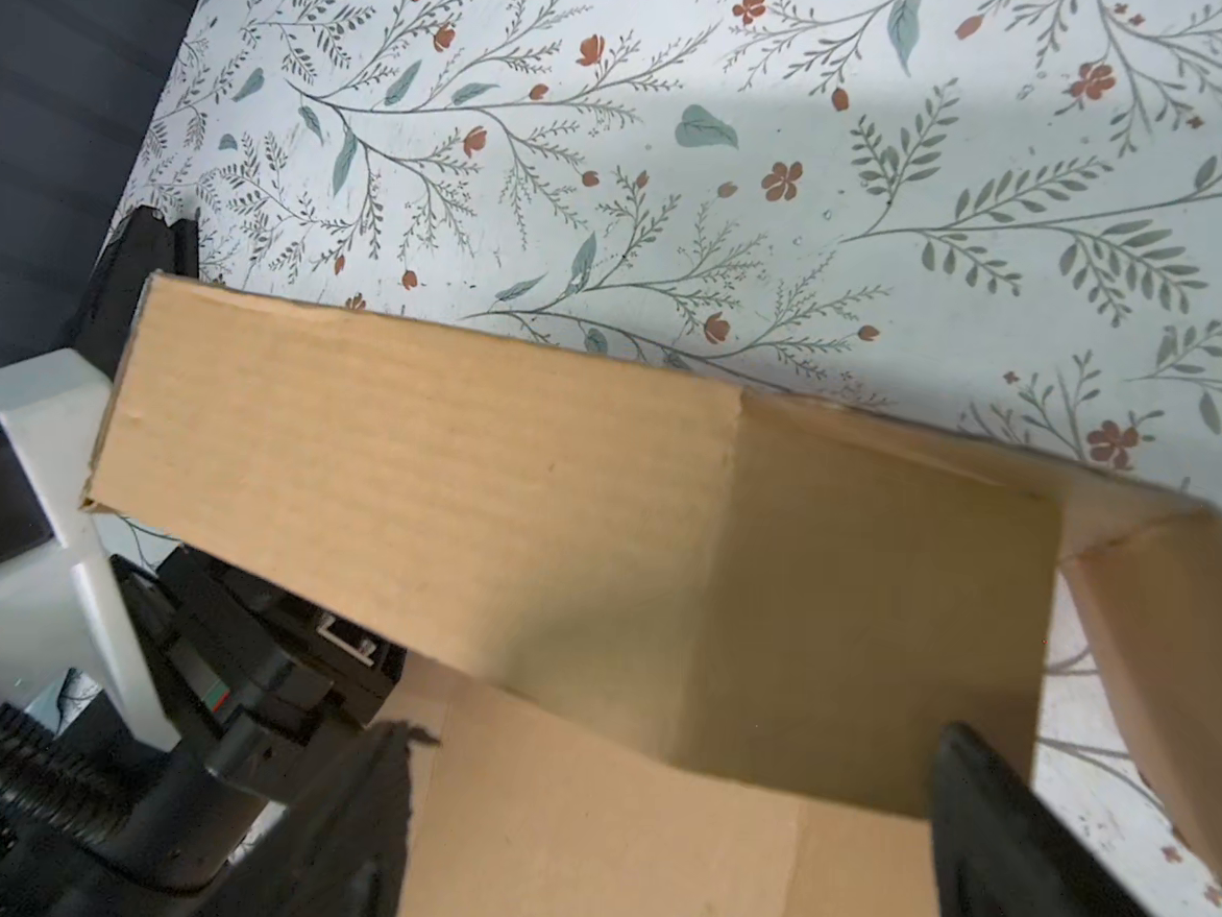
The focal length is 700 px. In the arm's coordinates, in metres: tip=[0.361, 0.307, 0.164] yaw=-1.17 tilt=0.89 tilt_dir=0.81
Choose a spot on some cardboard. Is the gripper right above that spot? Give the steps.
Cardboard: pixel (751, 578)
Where the gripper would land: (660, 762)
Gap right in the picture ≈ 0.013 m
Gap up in the picture ≈ 0.021 m
Picture right, in the arm's axes = (cos(yaw), sin(yaw)) = (cos(-1.17), sin(-1.17)) = (0.390, -0.921)
Picture up, in the arm's axes = (-sin(yaw), cos(yaw)) = (0.921, 0.390)
Move = gap right × picture right + gap up × picture up = 0.013 × (0.390, -0.921) + 0.021 × (0.921, 0.390) = (0.024, -0.004) m
New position = tip + move = (0.361, 0.307) + (0.024, -0.004) = (0.385, 0.303) m
Length of the move = √(0.024² + (-0.004)²) = 0.024 m
Lined up (within 0.02 m)? 0.024 ≥ 0.02, so no
